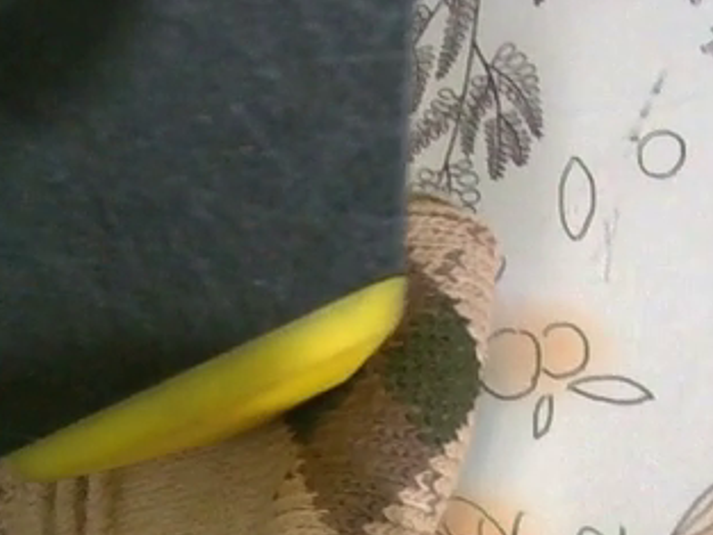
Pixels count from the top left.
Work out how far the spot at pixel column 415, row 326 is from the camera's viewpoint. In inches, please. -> 3.8 in
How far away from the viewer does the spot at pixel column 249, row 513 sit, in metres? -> 0.097 m
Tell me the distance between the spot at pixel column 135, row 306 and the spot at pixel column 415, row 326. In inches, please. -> 1.6 in
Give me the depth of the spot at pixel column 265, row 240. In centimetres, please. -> 6.3 cm
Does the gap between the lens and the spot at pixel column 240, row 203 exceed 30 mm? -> yes
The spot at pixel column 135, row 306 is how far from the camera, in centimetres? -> 6.3 cm
